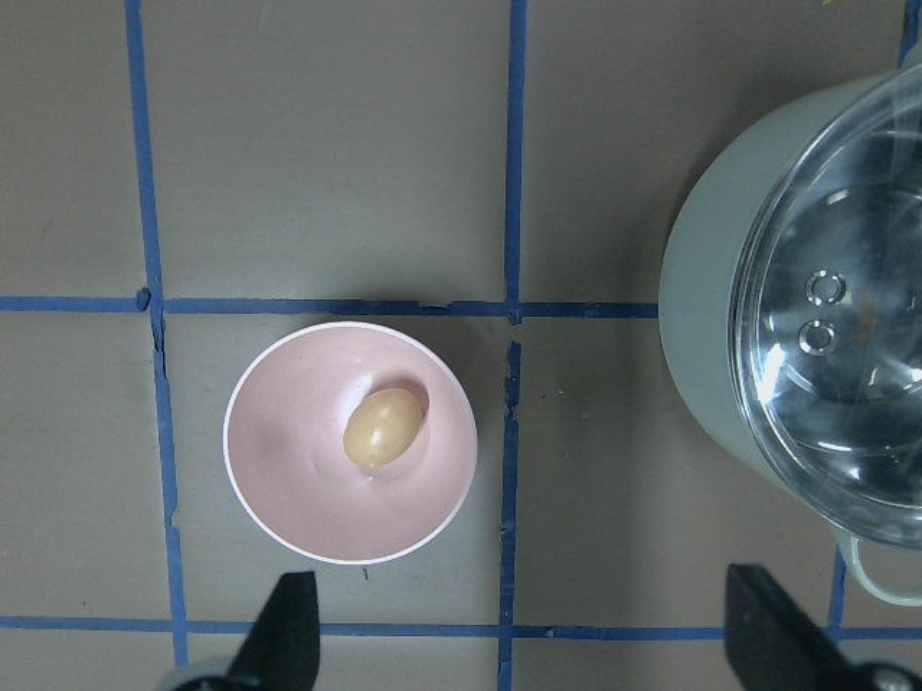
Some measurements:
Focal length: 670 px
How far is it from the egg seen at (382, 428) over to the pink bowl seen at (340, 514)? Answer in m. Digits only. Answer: 0.062
